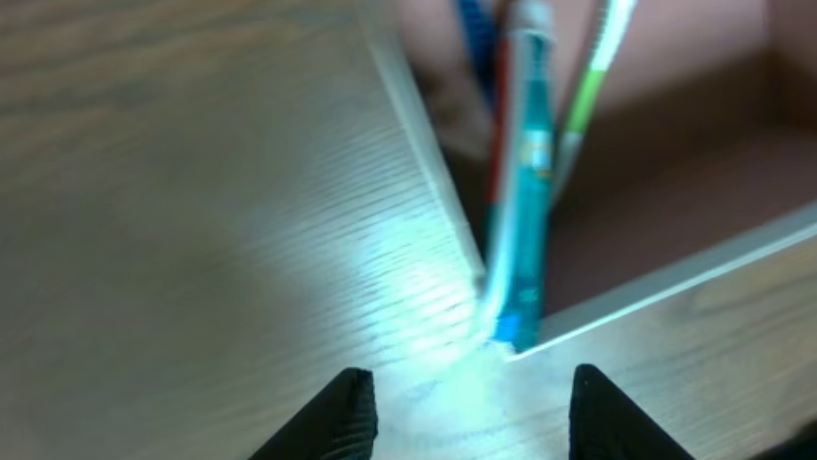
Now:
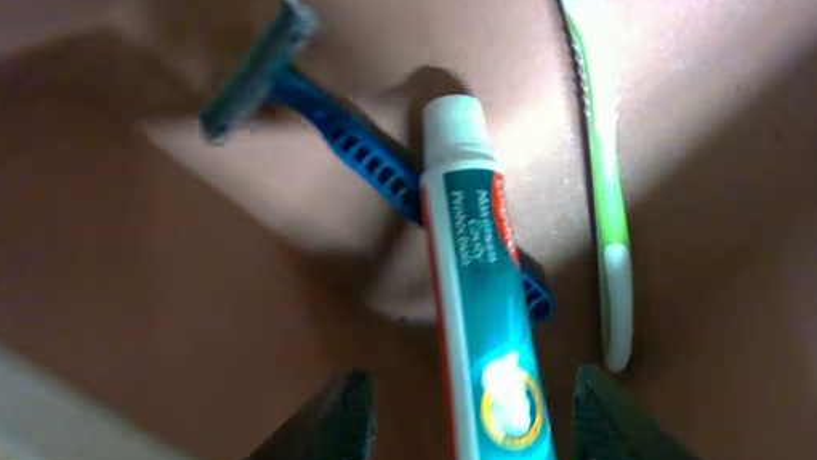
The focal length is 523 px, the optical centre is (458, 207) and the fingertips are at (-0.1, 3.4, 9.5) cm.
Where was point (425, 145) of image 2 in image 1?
[512, 17]
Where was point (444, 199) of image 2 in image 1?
[529, 44]
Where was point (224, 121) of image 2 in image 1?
out of view
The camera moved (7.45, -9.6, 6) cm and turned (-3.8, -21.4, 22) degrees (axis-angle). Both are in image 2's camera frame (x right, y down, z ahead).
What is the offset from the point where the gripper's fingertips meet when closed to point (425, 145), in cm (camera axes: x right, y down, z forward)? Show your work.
Match in image 1: (512, 17)
Lens distortion: small
Without the rotation = (512, 17) rotated by (3.8, 21.4, -22) degrees = (630, -89)
Parallax in y = -89 - 145 = -234 px
Pixels from centre = -89 - 207 = -296 px
Depth = (focal length * move down - pixels from centre * move ahead) / parallax = (523 * (-9.6) - (-296) * 6) / (-234) = (-5020.8 - (-1776)) / (-234) = -3244.8 / (-234) = 13.9 cm
Right of the camera = (x - centre x) * depth / focal length = (425 - 458) * 13.9 / 523 = -0.9 cm
Down from the camera = (y - centre y) * depth / focal length = (145 - 207) * 13.9 / 523 = -1.6 cm
From the fingertips = (right, down, depth) - fingertips = (-0.9, -1.6, 13.9) - (-0.1, 3.4, 9.5) = (-0.8, -5.0, 4.4) cm
Between the fingers? no
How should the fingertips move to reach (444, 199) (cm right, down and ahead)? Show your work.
Match in image 1: (529, 44)
Lens distortion: small
Without the rotation = (529, 44) rotated by (3.8, 21.4, -22) degrees = (661, -72)
Parallax in y = -72 - 199 = -271 px
Pixels from centre = -72 - 207 = -279 px
Depth = (focal length * move down - pixels from centre * move ahead) / parallax = (523 * (-9.6) - (-279) * 6) / (-271) = (-5020.8 - (-1674)) / (-271) = -3346.8 / (-271) = 12.3 cm
Right of the camera = (x - centre x) * depth / focal length = (444 - 458) * 12.3 / 523 = -0.3 cm
Down from the camera = (y - centre y) * depth / focal length = (199 - 207) * 12.3 / 523 = -0.2 cm
From the fingertips = (right, down, depth) - fingertips = (-0.3, -0.2, 12.3) - (-0.1, 3.4, 9.5) = (-0.2, -3.6, 2.8) cm
Between the fingers? no
